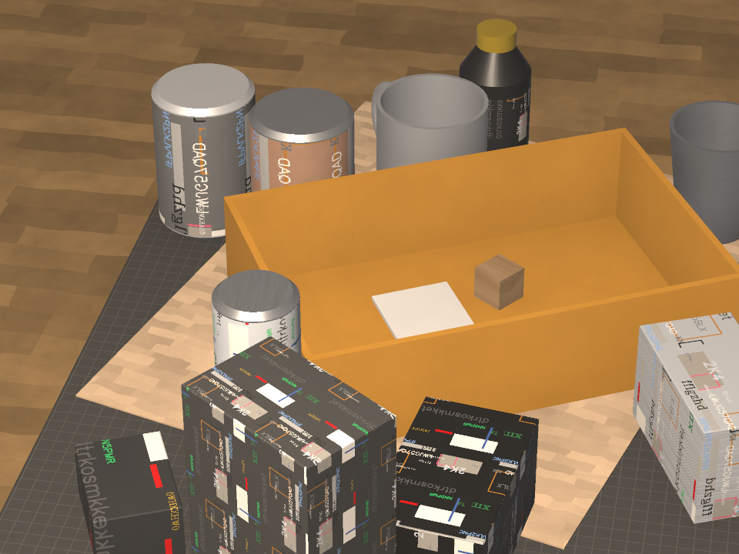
Q1. What is the depth value of the tile at (421, 310)?
1) 0.87 m
2) 1.53 m
3) 2.70 m
4) 4.77 m
A1. 2

Q2. How far is the can at (201, 145) away from pixel (452, 519)?
1) 0.69 m
2) 0.42 m
3) 0.26 m
A2. 2

Q3. how much further is the can at (201, 145) than the box at (464, 480) from the cam
1) 0.10 m
2) 0.28 m
3) 0.48 m
4) 0.17 m
A3. 2

